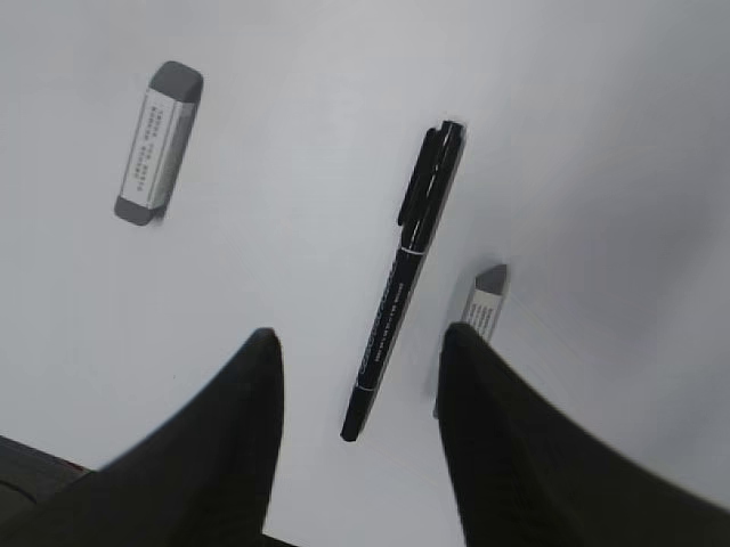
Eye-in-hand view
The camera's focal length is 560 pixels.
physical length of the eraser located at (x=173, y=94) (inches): 2.6
